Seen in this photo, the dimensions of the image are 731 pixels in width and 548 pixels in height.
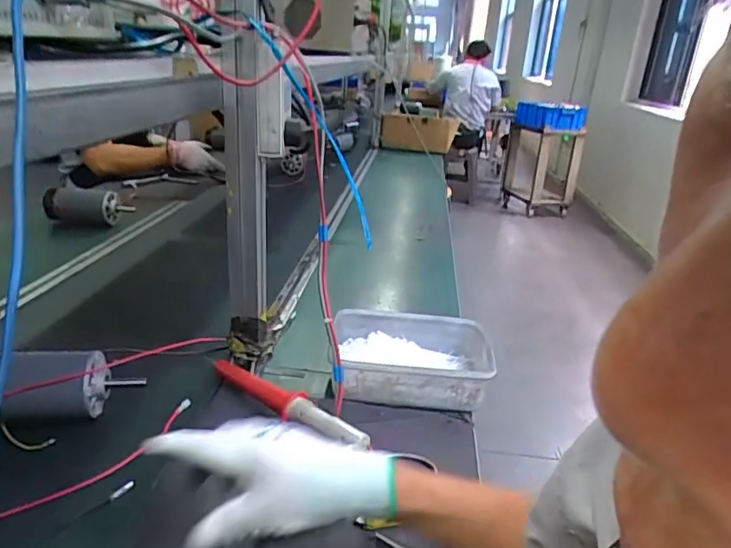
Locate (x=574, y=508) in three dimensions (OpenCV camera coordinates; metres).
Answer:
(0.108, 0.121, 0.278)

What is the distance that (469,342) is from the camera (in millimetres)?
830

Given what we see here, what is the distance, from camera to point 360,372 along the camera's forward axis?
68.3 centimetres

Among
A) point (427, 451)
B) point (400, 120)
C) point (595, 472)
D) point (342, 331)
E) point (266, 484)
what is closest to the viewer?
point (595, 472)

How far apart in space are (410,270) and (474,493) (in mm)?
982

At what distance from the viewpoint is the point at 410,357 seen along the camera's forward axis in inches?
32.75

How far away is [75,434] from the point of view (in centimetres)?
64.8

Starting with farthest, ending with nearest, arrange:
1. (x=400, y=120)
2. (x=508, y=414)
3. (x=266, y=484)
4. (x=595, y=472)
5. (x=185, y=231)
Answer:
(x=400, y=120) → (x=508, y=414) → (x=185, y=231) → (x=266, y=484) → (x=595, y=472)

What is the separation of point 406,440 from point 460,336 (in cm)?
23.2

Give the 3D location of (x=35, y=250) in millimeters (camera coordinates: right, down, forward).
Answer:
(-870, -63, 1416)

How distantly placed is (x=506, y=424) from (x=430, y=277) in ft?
2.969

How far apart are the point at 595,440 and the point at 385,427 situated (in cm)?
40.2

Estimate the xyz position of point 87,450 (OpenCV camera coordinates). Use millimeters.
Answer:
(-338, 215, 654)

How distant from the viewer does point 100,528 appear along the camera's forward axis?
1.657 ft

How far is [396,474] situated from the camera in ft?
1.289

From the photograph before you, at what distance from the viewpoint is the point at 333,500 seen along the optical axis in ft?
1.249

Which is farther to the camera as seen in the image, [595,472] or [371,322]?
[371,322]

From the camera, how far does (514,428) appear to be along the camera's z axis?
2.026 m

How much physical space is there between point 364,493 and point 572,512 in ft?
0.506

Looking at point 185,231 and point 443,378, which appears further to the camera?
point 185,231

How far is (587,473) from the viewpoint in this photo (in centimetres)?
27.8

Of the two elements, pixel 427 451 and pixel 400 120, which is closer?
pixel 427 451

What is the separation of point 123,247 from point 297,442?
955 millimetres
